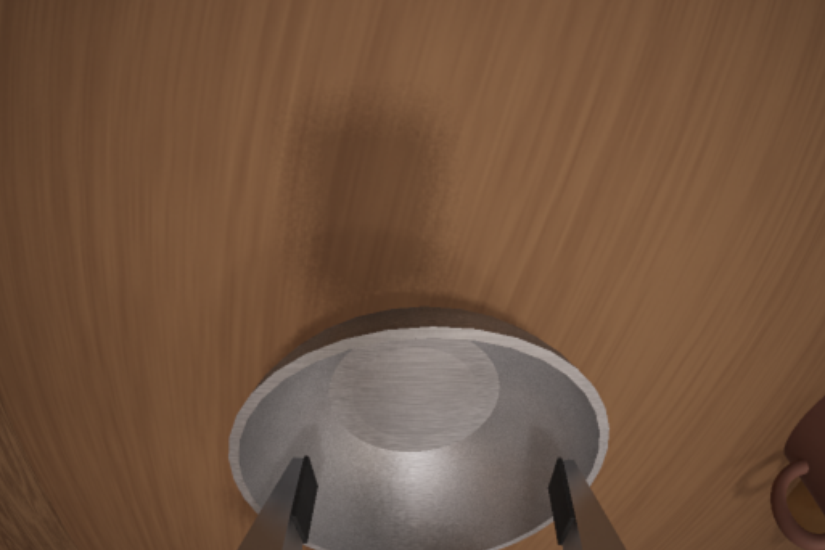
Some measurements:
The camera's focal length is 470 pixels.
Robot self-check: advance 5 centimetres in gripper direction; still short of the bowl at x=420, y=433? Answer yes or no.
no
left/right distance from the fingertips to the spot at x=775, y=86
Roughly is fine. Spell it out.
eleven centimetres to the right
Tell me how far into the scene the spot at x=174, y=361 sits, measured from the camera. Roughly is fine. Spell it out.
fifteen centimetres
